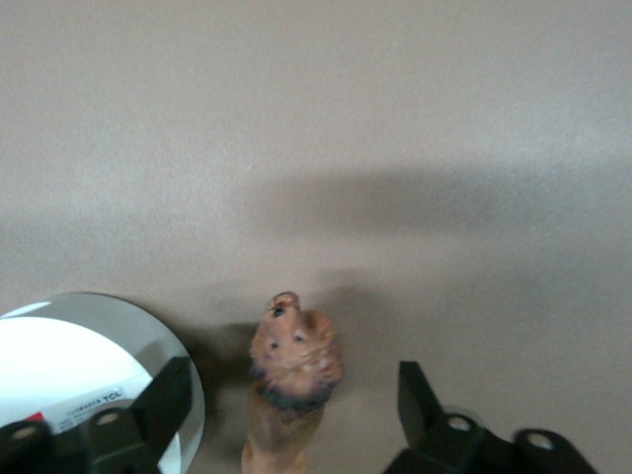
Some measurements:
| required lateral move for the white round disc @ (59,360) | Left. |
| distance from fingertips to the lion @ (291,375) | 52 millimetres. |
